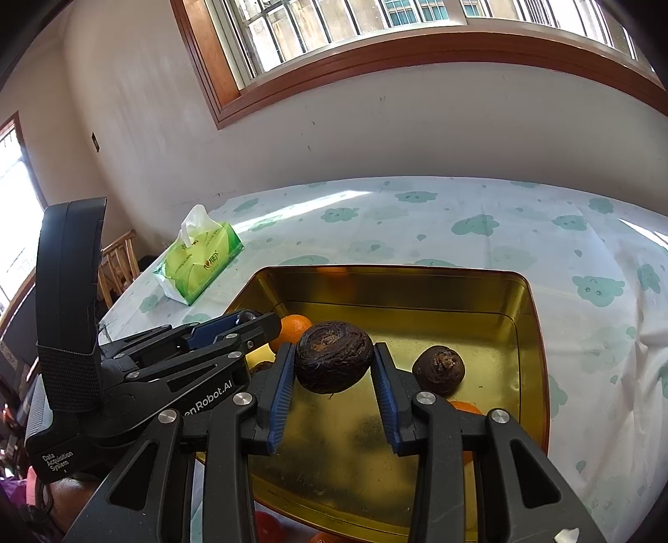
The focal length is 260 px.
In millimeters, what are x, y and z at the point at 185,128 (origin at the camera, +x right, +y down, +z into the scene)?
(-575, -610, 746)

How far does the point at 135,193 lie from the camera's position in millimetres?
1395

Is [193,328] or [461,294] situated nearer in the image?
[193,328]

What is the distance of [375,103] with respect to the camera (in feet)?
1.49

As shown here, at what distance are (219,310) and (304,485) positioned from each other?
0.23m

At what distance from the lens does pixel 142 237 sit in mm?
1953

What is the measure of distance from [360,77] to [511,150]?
35.0 cm

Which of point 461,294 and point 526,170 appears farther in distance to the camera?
point 526,170

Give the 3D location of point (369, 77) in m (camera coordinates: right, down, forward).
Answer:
(0.078, -0.439, 0.413)

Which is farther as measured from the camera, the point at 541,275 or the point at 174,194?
the point at 174,194

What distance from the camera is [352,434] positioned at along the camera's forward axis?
153mm

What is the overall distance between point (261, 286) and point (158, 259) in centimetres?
45.5

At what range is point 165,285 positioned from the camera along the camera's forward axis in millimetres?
328

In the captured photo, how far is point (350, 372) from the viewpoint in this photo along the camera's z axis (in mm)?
105

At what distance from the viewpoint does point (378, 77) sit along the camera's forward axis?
40.4 centimetres

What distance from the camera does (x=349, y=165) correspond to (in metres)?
0.60

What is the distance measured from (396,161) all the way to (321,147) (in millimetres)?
201
